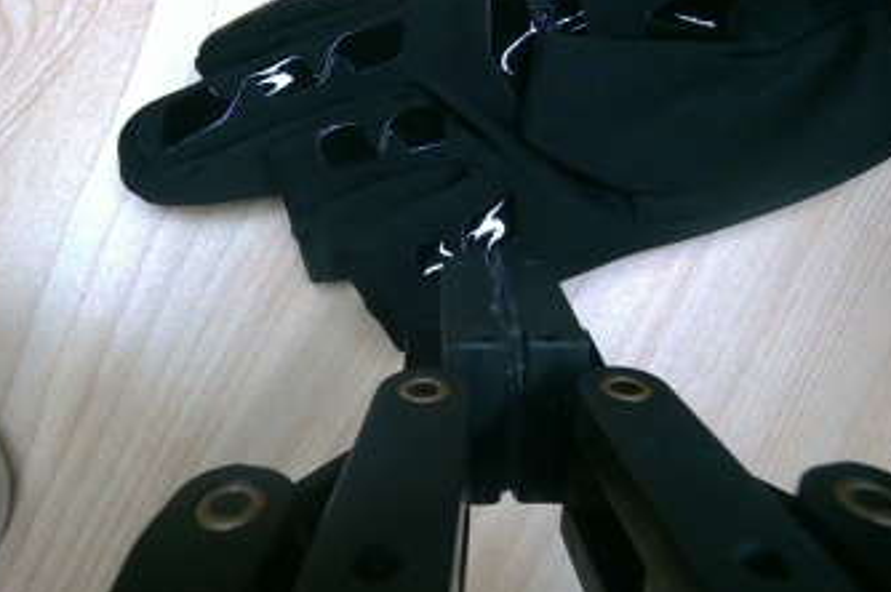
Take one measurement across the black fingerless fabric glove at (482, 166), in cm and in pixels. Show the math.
True size ≈ 20.5 cm
Endpoints: (124, 166), (870, 166)
Apparent size = 870 - 124 = 746 px
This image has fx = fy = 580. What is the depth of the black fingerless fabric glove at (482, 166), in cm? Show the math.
Distance = focal length × true size / apparent size = 580 × 20.5 / 746 = 15.9 cm
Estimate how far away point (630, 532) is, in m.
0.061
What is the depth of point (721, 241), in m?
0.168
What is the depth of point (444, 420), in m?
0.072
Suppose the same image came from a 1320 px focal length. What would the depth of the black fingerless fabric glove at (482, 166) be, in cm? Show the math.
Distance = focal length × true size / apparent size = 1320 × 20.5 / 746 = 36.3 cm
